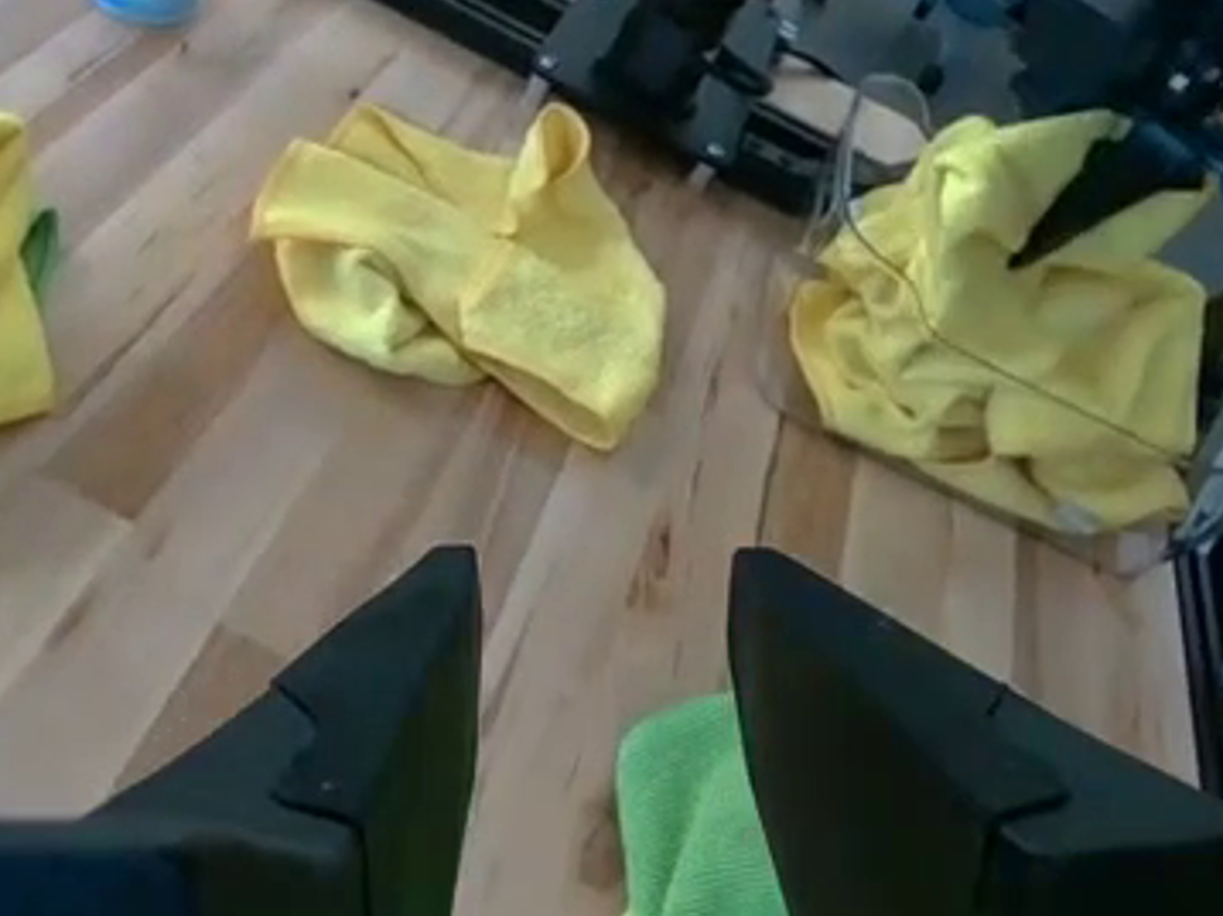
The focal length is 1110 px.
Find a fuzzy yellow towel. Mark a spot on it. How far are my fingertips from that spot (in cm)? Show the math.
Where the fingertips would meet: at (619, 607), depth ≈ 11.0 cm
Fuzzy yellow towel: at (1012, 374), depth ≈ 50.1 cm
Ahead = object depth − fingertip depth = 50.1 − 11.0 = 39.1 cm
Right of the fingertips ≈ 21.5 cm
Down from the fingertips ≈ -3.7 cm
Straight-line distance = √(ahead² + right² + down²) = √(39.1² + 21.5² + (-3.7)²) = 44.8 cm
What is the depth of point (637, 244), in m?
0.593
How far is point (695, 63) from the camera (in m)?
0.629
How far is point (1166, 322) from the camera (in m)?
0.516
